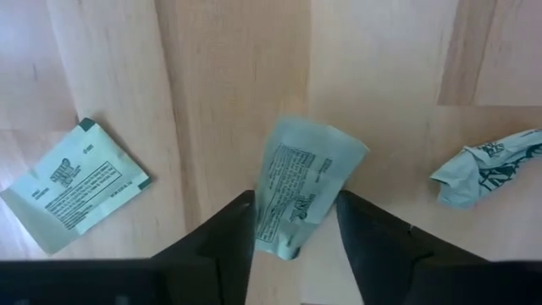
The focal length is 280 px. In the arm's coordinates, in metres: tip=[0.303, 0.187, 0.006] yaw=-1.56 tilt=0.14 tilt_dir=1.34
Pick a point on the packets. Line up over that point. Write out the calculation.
Packets: at (298, 186)
Spot straight below the gripper: (298, 203)
Offset right in the picture ~ -0.001 m
Offset up in the picture ~ 0.009 m
Picture right, in the arm's axes = (cos(yaw), sin(yaw)) = (cos(-1.56), sin(-1.56)) = (0.011, -1.000)
Picture up, in the arm's axes = (-sin(yaw), cos(yaw)) = (1.000, 0.011)
Move = offset right * picture right + offset up * picture up = -0.001 * (0.011, -1.000) + 0.009 * (1.000, 0.011) = (0.009, 0.001) m
Target = tip + move = (0.303, 0.187) + (0.009, 0.001) = (0.312, 0.188) m
Distance to move = sqrt(0.009**2 + 0.001**2) = 0.009 m
Lined up before moving (within 0.02 m)? 0.009 < 0.02, so yes
